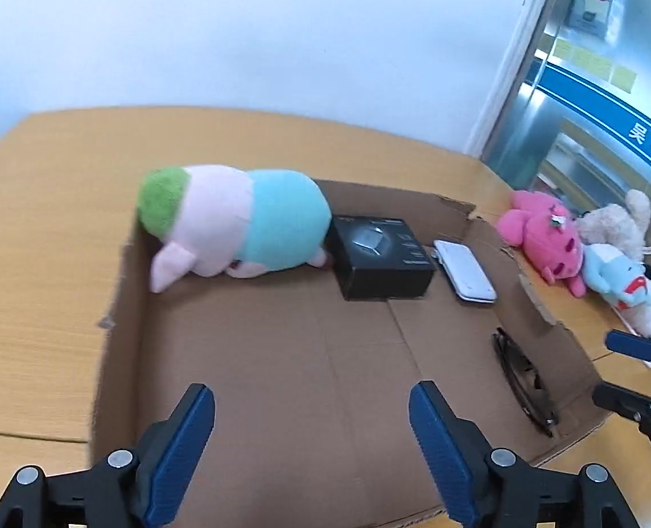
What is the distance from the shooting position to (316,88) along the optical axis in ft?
2.702

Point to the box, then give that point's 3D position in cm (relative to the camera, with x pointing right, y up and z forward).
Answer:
[123,310], at (-13.9, -3.0, 21.1)

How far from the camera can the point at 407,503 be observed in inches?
8.54

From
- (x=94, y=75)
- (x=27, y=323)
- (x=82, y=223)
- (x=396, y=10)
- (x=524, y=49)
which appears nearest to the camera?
(x=27, y=323)

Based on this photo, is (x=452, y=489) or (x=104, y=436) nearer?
(x=452, y=489)

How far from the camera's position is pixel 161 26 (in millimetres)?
594

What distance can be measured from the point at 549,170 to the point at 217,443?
114.2cm

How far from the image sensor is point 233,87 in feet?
2.493

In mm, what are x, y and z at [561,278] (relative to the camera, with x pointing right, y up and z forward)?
(453, -17, 559)

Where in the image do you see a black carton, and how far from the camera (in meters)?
(382, 256), 0.370 meters

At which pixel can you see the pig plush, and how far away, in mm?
(234, 224), 290 mm

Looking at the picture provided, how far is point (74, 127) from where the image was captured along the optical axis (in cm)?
55.4

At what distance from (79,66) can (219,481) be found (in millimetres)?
889

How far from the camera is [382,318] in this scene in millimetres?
364

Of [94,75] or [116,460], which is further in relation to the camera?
[94,75]

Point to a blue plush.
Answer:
(616, 278)

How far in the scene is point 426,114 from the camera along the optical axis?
0.955 meters

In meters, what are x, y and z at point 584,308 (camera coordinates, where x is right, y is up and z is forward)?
(0.521, -0.077, 0.556)

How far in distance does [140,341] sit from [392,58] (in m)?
0.896

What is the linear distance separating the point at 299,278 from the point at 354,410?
0.156 m

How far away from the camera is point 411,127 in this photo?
97.8 cm
